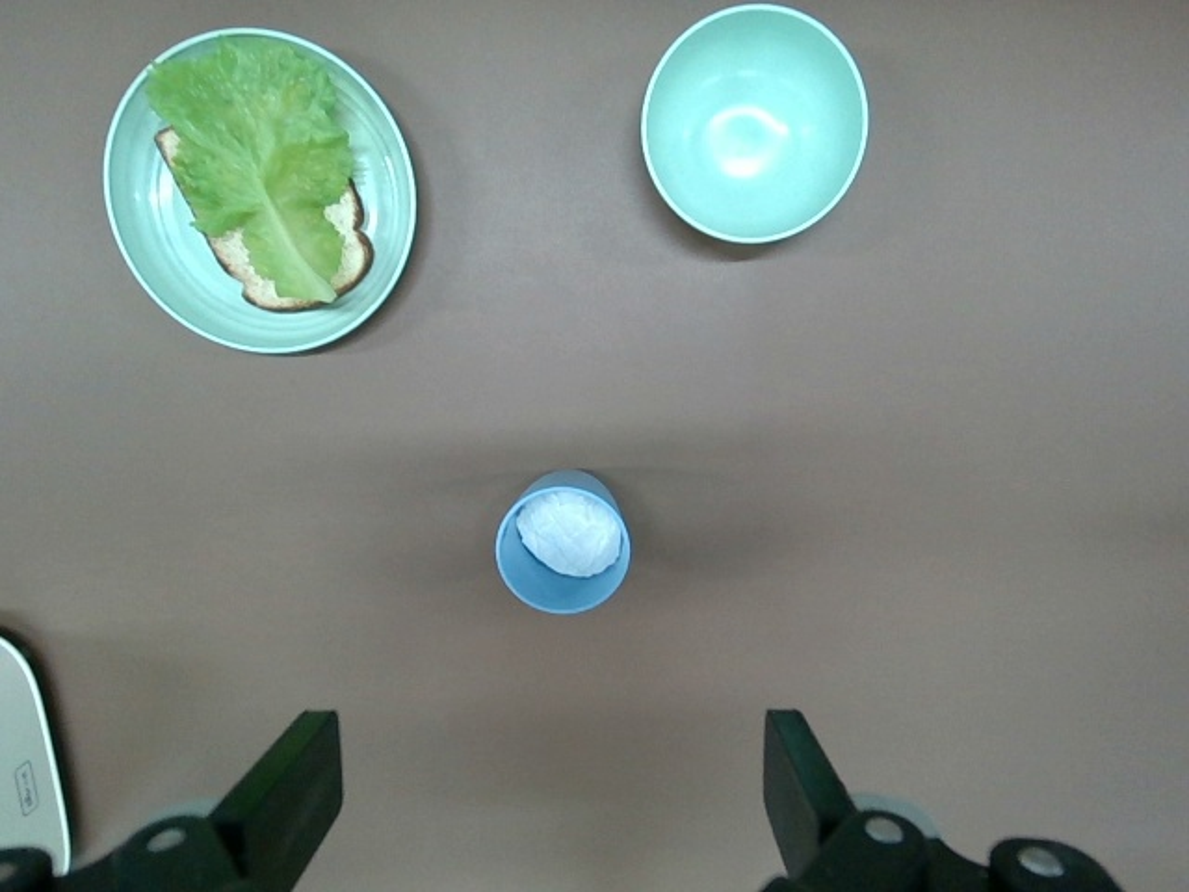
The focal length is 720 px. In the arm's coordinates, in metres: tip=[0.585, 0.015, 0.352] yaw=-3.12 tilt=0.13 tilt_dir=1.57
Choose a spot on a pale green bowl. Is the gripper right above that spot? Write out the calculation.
Pale green bowl: at (753, 121)
Going straight down, the gripper lands at: (586, 434)
Offset right in the picture ≈ 0.113 m
Offset up in the picture ≈ 0.205 m
Picture right, in the arm's axes = (cos(yaw), sin(yaw)) = (cos(-3.12), sin(-3.12)) = (-1.000, -0.022)
Picture up, in the arm's axes = (-sin(yaw), cos(yaw)) = (0.022, -1.000)
Move = offset right · picture right + offset up · picture up = 0.113 · (-1.000, -0.022) + 0.205 · (0.022, -1.000) = (-0.108, -0.207) m
Goal = tip + move = (0.585, 0.015) + (-0.108, -0.207) = (0.477, -0.192) m
Distance to move = √((-0.108)² + (-0.207)²) = 0.233 m
Lined up (within 0.02 m)? 0.233 ≥ 0.02, so no
